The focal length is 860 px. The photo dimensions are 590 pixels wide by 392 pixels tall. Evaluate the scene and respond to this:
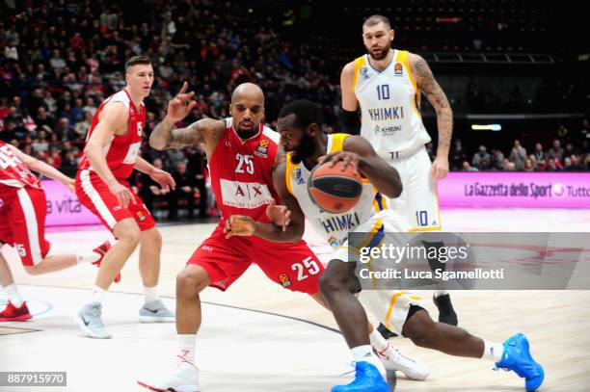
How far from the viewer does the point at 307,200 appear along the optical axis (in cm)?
419

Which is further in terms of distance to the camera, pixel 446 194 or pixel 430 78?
pixel 446 194

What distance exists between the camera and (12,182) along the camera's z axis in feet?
21.1

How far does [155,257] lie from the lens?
6.36m

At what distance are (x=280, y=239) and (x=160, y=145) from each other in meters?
1.04

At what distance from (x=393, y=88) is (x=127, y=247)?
2.14 meters

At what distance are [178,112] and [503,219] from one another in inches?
426

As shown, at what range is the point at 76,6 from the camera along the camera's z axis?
19.2 meters

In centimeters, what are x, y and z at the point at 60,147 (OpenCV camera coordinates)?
(-405, -83, 1480)

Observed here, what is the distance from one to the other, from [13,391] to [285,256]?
156cm

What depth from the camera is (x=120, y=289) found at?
7.82 meters

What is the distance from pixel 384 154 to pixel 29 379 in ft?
8.64

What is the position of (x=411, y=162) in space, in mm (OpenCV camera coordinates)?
(764, -222, 5641)

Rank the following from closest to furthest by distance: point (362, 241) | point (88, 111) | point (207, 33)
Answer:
point (362, 241) < point (88, 111) < point (207, 33)

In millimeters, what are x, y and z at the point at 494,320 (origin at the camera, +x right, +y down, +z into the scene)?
(1409, 880, 6070)

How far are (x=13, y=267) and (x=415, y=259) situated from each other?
5617 mm

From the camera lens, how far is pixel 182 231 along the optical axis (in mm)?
13094

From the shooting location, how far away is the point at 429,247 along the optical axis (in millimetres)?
5613

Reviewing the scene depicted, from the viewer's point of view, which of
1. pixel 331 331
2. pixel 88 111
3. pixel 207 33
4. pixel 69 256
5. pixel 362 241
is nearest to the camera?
pixel 362 241

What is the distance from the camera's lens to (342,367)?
474 centimetres

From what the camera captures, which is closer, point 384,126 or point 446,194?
point 384,126

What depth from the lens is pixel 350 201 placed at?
3838mm

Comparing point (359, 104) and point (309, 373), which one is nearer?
point (309, 373)
